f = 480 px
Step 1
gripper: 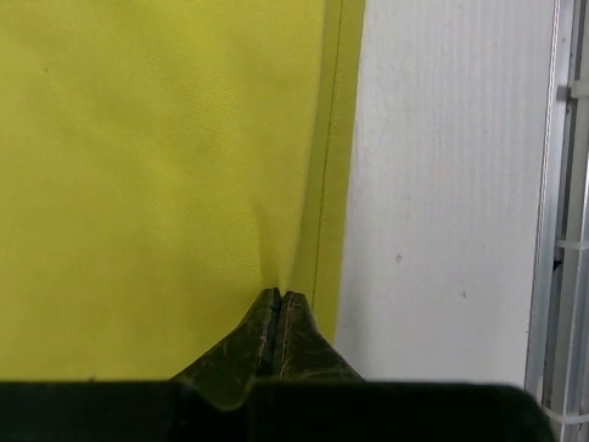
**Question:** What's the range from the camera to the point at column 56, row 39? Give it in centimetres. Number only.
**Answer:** 17.0

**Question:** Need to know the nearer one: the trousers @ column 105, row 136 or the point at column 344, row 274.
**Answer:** trousers @ column 105, row 136

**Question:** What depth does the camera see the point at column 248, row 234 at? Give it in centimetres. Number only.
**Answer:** 18.3

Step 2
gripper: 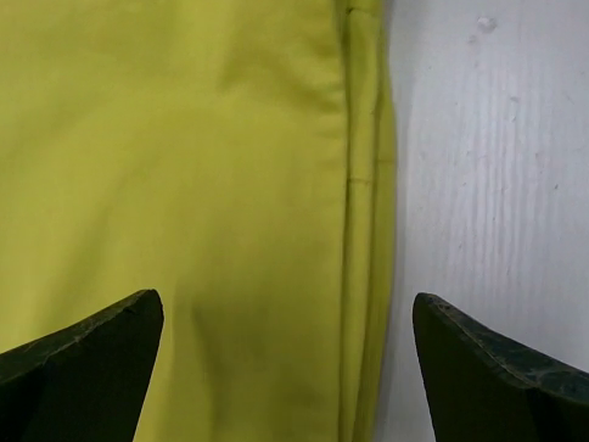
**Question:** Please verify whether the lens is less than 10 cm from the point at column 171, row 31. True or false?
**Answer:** false

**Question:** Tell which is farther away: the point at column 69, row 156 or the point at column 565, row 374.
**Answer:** point at column 69, row 156

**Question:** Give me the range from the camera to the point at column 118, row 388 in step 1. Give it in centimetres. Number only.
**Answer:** 3.4

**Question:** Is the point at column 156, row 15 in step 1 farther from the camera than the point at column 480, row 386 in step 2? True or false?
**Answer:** true

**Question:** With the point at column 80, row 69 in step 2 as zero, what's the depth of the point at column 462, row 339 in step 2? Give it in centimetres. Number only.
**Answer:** -7.3

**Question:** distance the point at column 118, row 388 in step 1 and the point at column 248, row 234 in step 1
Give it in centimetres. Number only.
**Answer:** 14.9

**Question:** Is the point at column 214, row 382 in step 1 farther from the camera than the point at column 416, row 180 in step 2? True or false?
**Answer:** false

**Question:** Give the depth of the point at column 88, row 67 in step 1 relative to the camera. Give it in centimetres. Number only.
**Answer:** 17.2

